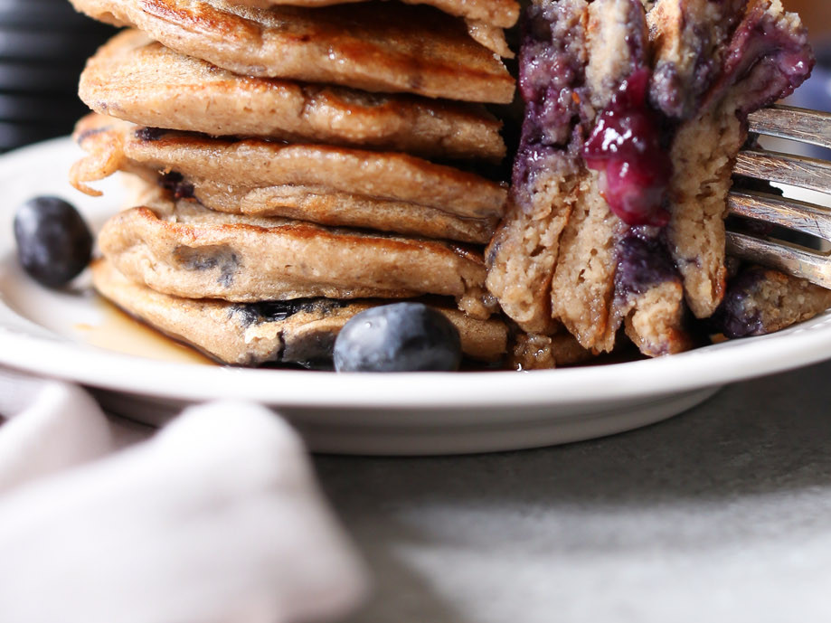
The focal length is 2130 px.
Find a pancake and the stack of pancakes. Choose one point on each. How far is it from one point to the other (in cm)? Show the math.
Pancake: pixel (297, 37), depth ≈ 29.7 cm
Stack of pancakes: pixel (398, 91), depth ≈ 30.6 cm
Difference in the image plane ≈ 1.5 cm
Depth difference = 30.6 - 29.7 = 0.9 cm
Distance = sqrt(difference in the image plane^2 + depth difference^2) = sqrt(1.5^2 + 0.9^2) = 1.7 cm
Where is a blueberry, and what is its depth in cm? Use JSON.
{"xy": [398, 340], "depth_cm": 28.8}
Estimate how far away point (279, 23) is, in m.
0.300
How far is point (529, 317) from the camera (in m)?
0.305
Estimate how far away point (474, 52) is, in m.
0.306
